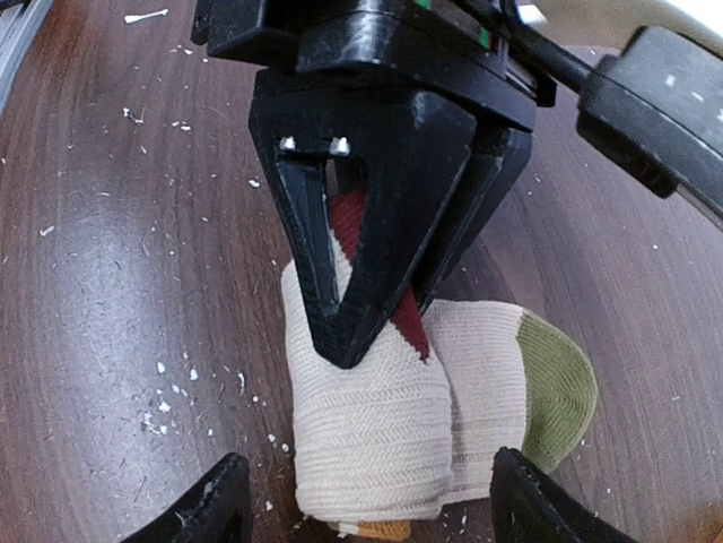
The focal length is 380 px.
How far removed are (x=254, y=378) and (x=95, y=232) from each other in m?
0.10

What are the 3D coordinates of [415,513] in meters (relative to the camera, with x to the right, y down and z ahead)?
(0.013, 0.065, 0.088)

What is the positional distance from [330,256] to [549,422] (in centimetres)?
11.6

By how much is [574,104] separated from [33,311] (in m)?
0.38

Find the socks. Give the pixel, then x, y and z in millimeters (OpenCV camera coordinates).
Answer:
(373,417), at (2, 40, 97)

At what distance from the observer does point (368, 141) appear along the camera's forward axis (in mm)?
81

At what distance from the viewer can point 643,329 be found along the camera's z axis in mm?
191

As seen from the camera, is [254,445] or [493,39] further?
[254,445]

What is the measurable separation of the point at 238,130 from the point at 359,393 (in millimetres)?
139

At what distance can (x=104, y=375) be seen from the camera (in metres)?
0.12

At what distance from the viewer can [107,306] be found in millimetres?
128

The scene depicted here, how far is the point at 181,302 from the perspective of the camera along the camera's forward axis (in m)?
0.14

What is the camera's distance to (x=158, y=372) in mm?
125

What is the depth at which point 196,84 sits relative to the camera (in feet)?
0.59

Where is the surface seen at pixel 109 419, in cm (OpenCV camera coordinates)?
(-9.6, 5.6, 11.3)

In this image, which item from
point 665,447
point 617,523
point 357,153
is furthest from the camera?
point 665,447

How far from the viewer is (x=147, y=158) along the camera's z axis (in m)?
0.16

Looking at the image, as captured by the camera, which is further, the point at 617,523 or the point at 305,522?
the point at 617,523
